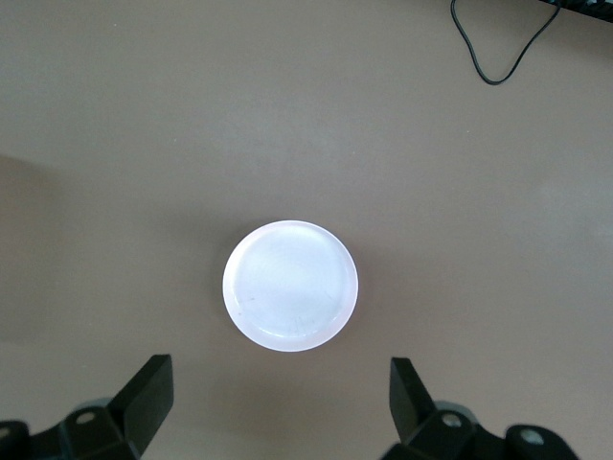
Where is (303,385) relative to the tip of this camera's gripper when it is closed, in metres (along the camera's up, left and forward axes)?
(-0.166, -0.002, 0.378)

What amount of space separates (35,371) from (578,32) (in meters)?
0.888

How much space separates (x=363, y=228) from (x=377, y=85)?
0.194 meters

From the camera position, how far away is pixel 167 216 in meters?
0.508

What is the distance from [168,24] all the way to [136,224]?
0.268m

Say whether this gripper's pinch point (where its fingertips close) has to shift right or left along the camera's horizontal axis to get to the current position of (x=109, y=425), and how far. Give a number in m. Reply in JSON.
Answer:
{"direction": "left", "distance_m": 0.047}

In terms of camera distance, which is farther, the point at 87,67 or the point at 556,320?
the point at 556,320

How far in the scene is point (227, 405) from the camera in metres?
0.541

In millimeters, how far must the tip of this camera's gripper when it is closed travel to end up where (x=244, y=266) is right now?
357

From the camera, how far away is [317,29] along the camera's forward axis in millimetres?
486

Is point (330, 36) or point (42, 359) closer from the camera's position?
point (330, 36)

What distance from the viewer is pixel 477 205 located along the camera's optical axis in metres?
0.520

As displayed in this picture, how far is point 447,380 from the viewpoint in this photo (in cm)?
54.8

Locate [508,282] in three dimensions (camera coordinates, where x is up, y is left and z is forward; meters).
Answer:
(-0.074, -0.289, 0.534)

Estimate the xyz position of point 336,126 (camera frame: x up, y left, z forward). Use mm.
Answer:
(143, -37, 501)

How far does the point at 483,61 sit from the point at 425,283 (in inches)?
12.32

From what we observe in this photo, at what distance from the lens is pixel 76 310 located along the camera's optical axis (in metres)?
0.518

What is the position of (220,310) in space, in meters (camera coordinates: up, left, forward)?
(-0.111, 0.125, 0.525)

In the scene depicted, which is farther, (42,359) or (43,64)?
(42,359)

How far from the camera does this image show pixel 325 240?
508 millimetres

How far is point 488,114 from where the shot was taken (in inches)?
19.91

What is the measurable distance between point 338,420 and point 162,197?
410 mm

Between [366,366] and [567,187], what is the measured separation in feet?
1.263

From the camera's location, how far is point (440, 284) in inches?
20.93

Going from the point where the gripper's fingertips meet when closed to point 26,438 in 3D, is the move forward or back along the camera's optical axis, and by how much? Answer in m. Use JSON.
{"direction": "back", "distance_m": 0.061}
